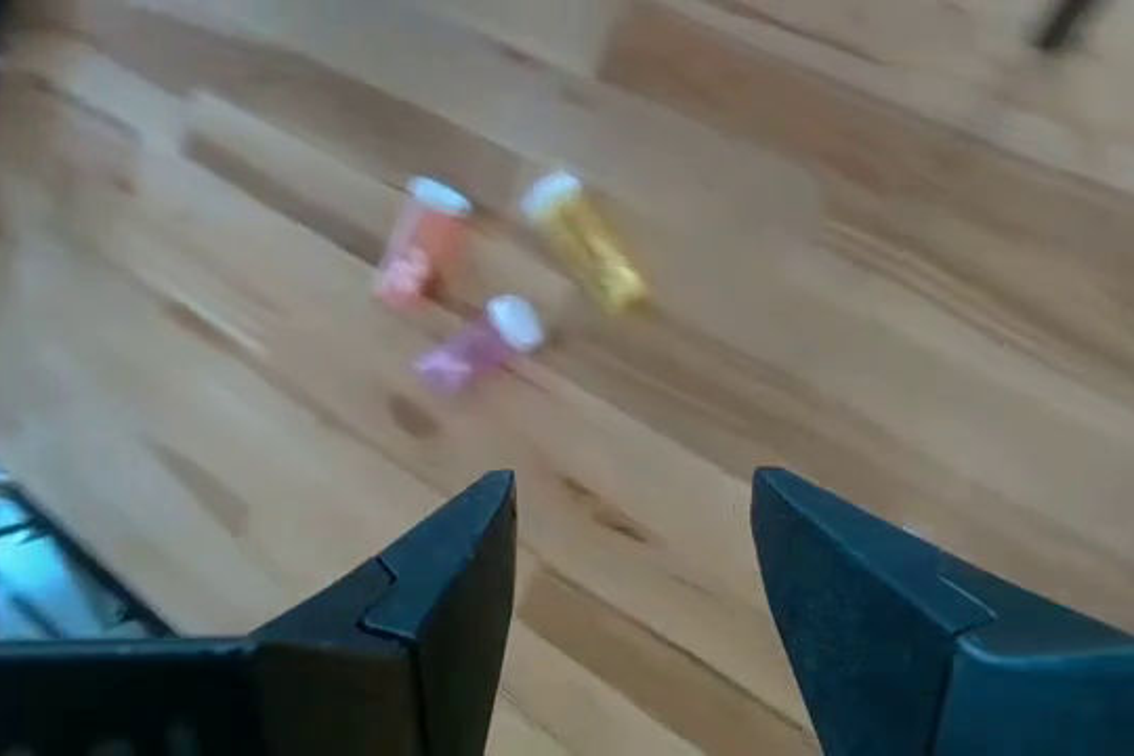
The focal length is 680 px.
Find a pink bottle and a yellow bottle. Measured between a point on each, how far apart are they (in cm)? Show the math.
Pink bottle: pixel (505, 334), depth ≈ 34.3 cm
Yellow bottle: pixel (555, 206), depth ≈ 31.9 cm
Difference across the image ≈ 6.4 cm
Depth difference = 34.3 − 31.9 = 2.4 cm
Distance = √(difference across the image² + depth difference²) = √(6.4² + 2.4²) = 6.8 cm
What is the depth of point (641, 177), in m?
0.306
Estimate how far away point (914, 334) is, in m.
0.271
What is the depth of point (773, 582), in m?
0.096
